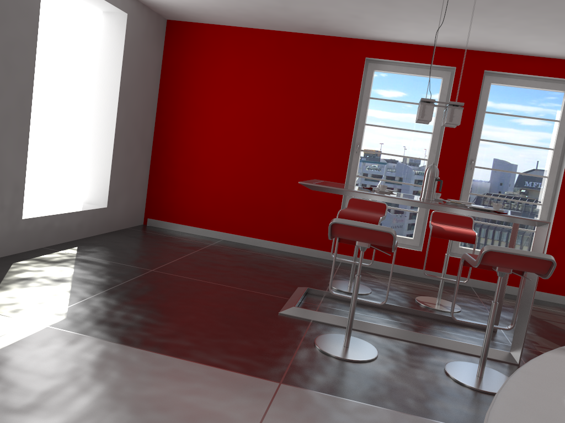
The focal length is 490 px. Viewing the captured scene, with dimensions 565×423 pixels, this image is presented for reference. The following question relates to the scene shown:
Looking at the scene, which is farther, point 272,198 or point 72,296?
point 272,198

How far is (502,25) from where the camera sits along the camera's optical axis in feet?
14.3

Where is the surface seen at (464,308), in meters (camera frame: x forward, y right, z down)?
(4.59, 1.71, 0.91)

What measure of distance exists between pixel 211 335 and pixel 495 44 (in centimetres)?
413

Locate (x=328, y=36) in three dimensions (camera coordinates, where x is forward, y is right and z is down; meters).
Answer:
(5.67, 0.53, -2.04)

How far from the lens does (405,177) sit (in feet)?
18.9

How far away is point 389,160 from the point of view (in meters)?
5.77

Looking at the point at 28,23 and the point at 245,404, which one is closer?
the point at 245,404

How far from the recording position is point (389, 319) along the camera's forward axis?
3.92m

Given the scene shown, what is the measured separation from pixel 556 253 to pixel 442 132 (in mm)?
1824

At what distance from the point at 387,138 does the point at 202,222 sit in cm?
250

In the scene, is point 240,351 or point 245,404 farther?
point 240,351

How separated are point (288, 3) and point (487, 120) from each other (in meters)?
2.59

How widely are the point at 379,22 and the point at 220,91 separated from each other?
83.1 inches

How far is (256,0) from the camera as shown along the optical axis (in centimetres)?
474

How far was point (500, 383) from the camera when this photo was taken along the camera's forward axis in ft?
9.70

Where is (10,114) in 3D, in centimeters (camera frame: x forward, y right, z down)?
(387, -215, -77)

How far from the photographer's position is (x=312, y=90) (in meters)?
5.77

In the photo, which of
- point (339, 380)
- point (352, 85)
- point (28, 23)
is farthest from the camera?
point (352, 85)

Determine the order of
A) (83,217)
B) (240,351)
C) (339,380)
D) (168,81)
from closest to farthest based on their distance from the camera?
(339,380), (240,351), (83,217), (168,81)

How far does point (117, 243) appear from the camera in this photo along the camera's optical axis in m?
5.13

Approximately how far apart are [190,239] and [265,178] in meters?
1.17

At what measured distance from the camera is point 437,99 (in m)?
5.60
